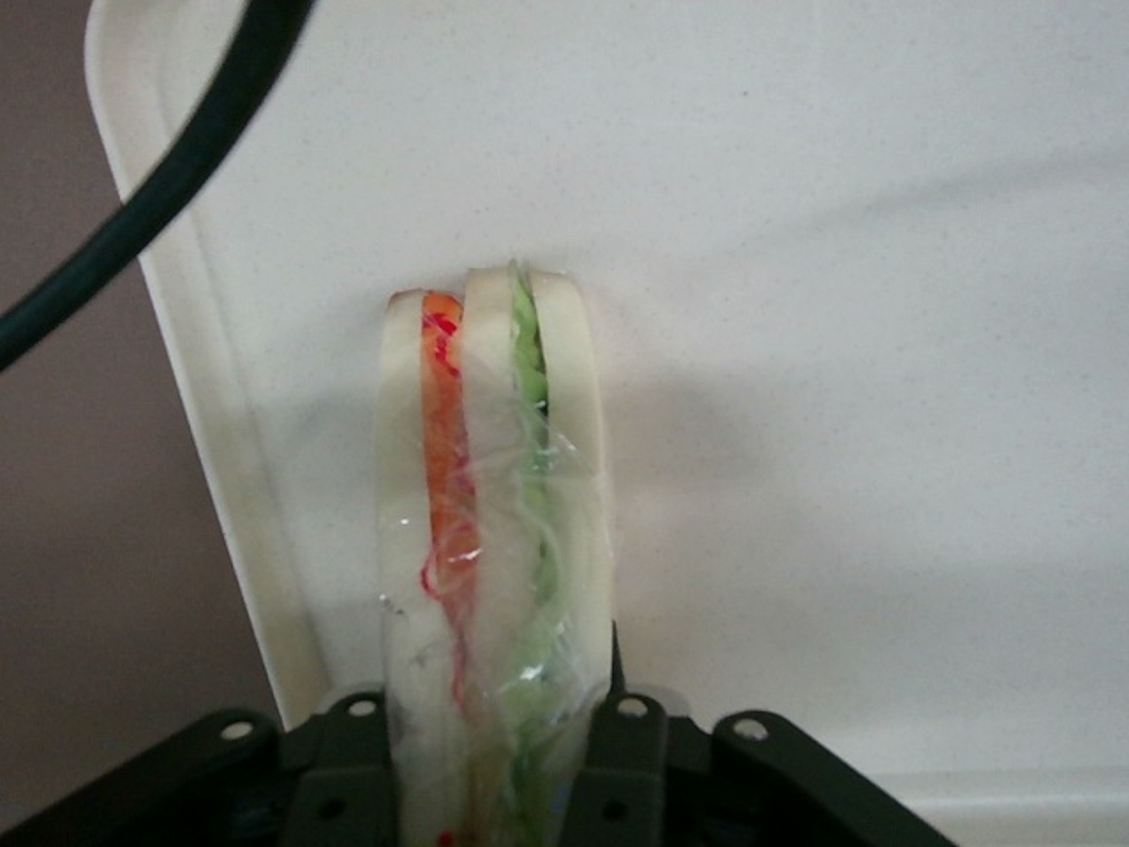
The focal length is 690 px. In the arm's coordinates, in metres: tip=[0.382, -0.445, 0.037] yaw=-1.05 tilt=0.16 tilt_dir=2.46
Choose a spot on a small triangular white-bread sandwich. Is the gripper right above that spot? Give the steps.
Small triangular white-bread sandwich: pixel (491, 528)
Going straight down, the gripper lands at: (544, 588)
Offset right in the picture ≈ 0.004 m
Offset up in the picture ≈ 0.045 m
Picture right, in the arm's axes = (cos(yaw), sin(yaw)) = (cos(-1.05), sin(-1.05)) = (0.498, -0.867)
Picture up, in the arm's axes = (-sin(yaw), cos(yaw)) = (0.867, 0.498)
Move = offset right × picture right + offset up × picture up = 0.004 × (0.498, -0.867) + 0.045 × (0.867, 0.498) = (0.041, 0.019) m
Goal = tip + move = (0.382, -0.445) + (0.041, 0.019) = (0.423, -0.426) m
Length of the move = √(0.041² + 0.019²) = 0.045 m
Lined up (within 0.02 m)? 0.045 ≥ 0.02, so no
